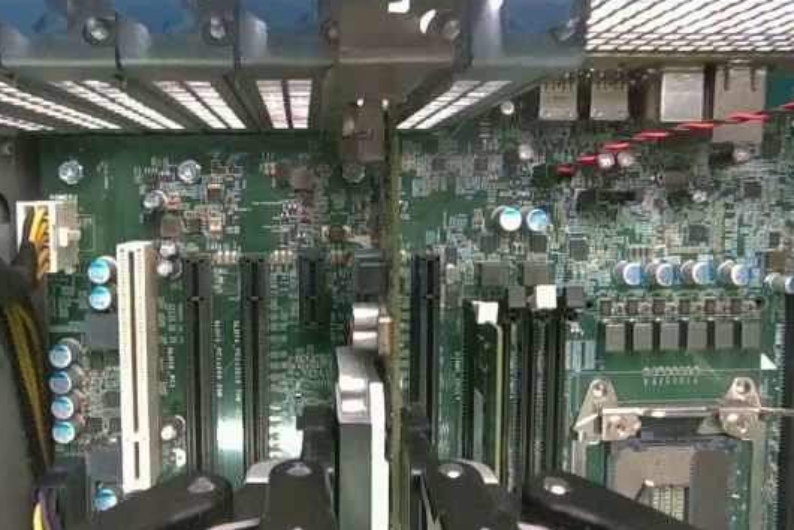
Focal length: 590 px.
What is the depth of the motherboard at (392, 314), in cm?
22.1
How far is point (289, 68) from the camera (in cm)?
10.8
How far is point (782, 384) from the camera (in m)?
0.22
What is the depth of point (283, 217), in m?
0.21
